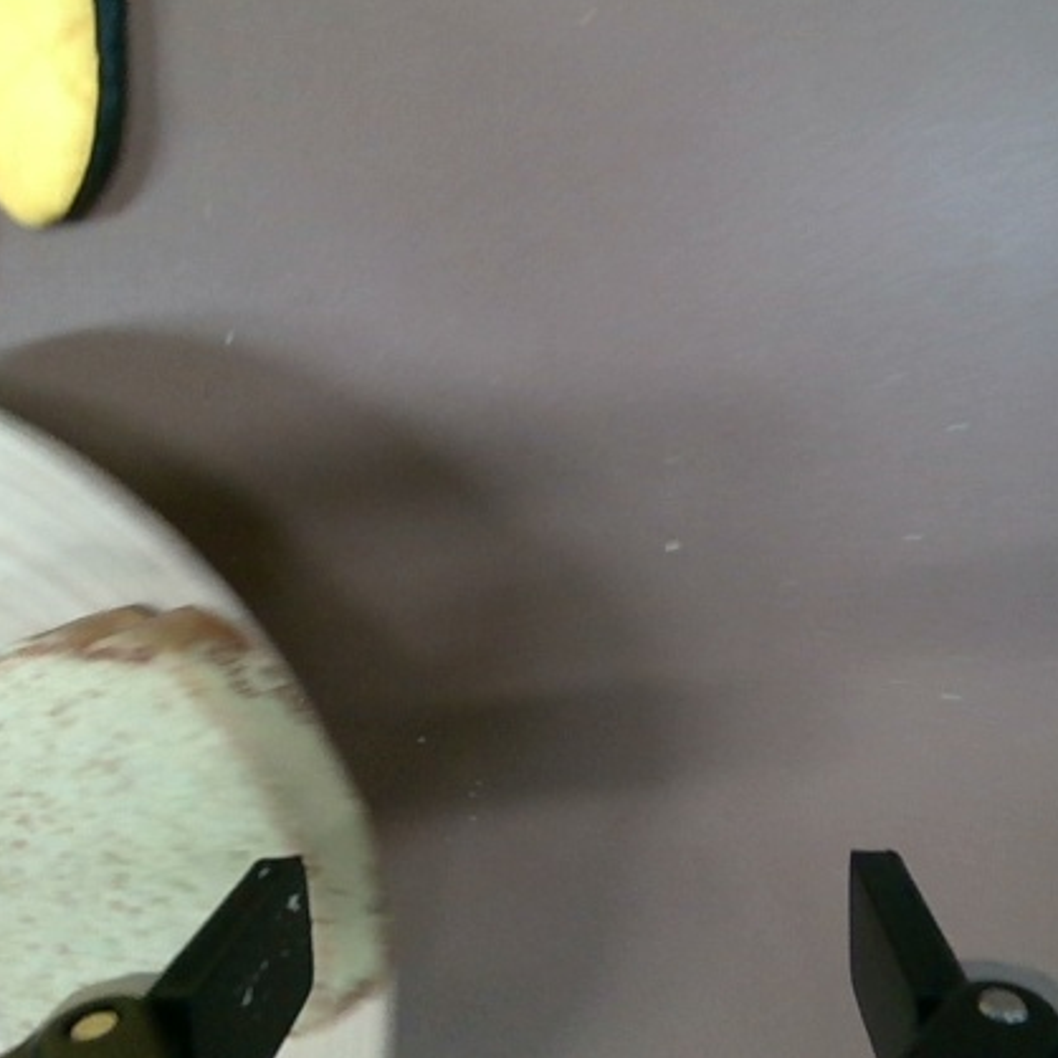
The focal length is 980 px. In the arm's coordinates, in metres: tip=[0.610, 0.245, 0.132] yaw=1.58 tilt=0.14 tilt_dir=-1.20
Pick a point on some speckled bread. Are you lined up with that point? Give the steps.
Speckled bread: pixel (89, 780)
Going straight down, the gripper lands at: (661, 642)
Offset right in the image ≈ -0.106 m
Offset up in the image ≈ 0.002 m
Image right, in the arm's axes = (cos(yaw), sin(yaw)) = (cos(1.58), sin(1.58)) = (-0.009, 1.000)
Image up, in the arm's axes = (-sin(yaw), cos(yaw)) = (-1.000, -0.009)
Move = offset right * image right + offset up * image up = -0.106 * (-0.009, 1.000) + 0.002 * (-1.000, -0.009) = (-0.001, -0.106) m
Target = tip + move = (0.610, 0.245) + (-0.001, -0.106) = (0.609, 0.139) m
Distance to move = sqrt((-0.001)^2 + (-0.106)^2) = 0.106 m
Lined up (within 0.02 m)? 0.106 >= 0.02, so no
